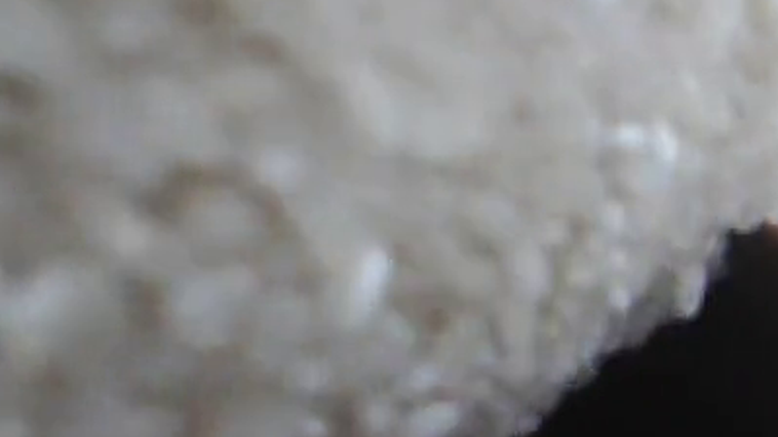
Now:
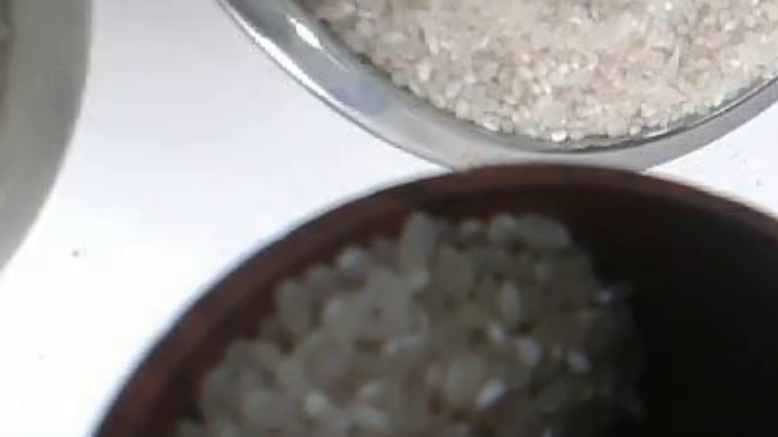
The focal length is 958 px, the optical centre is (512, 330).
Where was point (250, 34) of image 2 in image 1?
out of view
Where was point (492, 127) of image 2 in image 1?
out of view
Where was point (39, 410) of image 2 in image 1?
out of view
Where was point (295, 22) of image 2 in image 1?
out of view
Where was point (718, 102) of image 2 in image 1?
out of view
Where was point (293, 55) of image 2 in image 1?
out of view
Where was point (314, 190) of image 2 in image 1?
out of view
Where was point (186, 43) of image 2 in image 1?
out of view
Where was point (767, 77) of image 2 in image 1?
out of view
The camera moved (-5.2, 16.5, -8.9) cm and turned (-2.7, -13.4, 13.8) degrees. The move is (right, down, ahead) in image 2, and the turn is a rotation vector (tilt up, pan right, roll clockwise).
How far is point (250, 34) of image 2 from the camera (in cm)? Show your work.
Match in image 1: out of view, so can't triangulate
Estimated depth ≈ 14.2 cm
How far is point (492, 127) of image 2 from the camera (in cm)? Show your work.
Match in image 1: out of view, so can't triangulate
Estimated depth ≈ 18.3 cm
